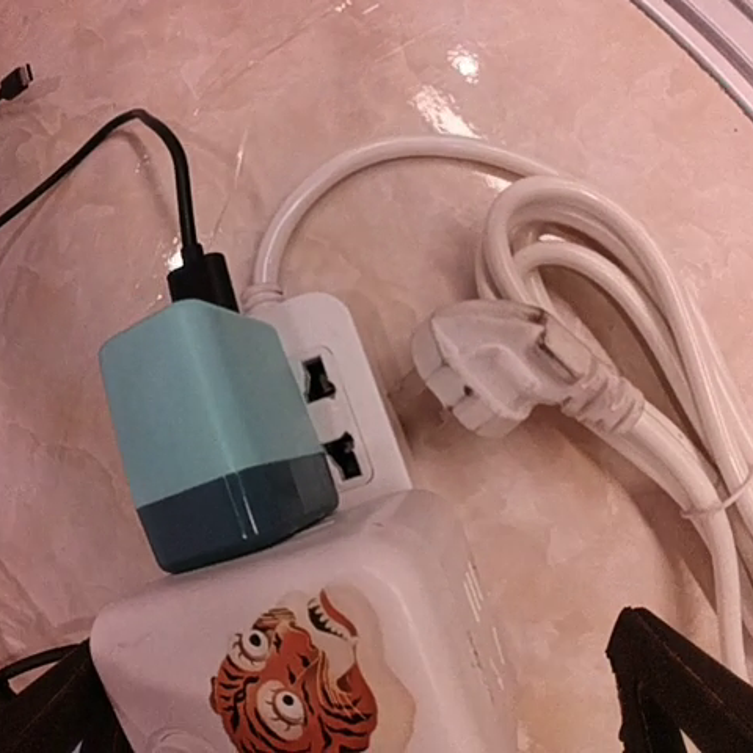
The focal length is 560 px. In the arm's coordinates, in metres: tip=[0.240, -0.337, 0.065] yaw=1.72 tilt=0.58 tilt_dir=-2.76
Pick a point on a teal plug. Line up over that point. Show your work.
Teal plug: pixel (223, 458)
Spot straight below the gripper: (377, 652)
Offset right in the image ≈ -0.023 m
Offset up in the image ≈ 0.037 m
Image right, in the arm's axes = (cos(yaw), sin(yaw)) = (cos(1.72), sin(1.72)) = (-0.149, 0.989)
Image up, in the arm's axes = (-sin(yaw), cos(yaw)) = (-0.989, -0.149)
Move = offset right × image right + offset up × image up = -0.023 × (-0.149, 0.989) + 0.037 × (-0.989, -0.149) = (-0.033, -0.028) m
New position = tip + move = (0.240, -0.337) + (-0.033, -0.028) = (0.207, -0.365) m
Length of the move = √((-0.033)² + (-0.028)²) = 0.043 m
Lined up before moving (within 0.02 m)? 0.043 ≥ 0.02, so no
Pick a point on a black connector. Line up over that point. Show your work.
Black connector: pixel (14, 85)
Spot straight below the gripper: (377, 652)
Offset right in the image ≈ -0.160 m
Offset up in the image ≈ 0.189 m
Image right, in the arm's axes = (cos(yaw), sin(yaw)) = (cos(1.72), sin(1.72)) = (-0.149, 0.989)
Image up, in the arm's axes = (-sin(yaw), cos(yaw)) = (-0.989, -0.149)
Move = offset right × image right + offset up × image up = -0.160 × (-0.149, 0.989) + 0.189 × (-0.989, -0.149) = (-0.163, -0.186) m
New position = tip + move = (0.240, -0.337) + (-0.163, -0.186) = (0.077, -0.523) m
Length of the move = √((-0.163)² + (-0.186)²) = 0.247 m
Lined up before moving (within 0.02 m)? 0.247 ≥ 0.02, so no
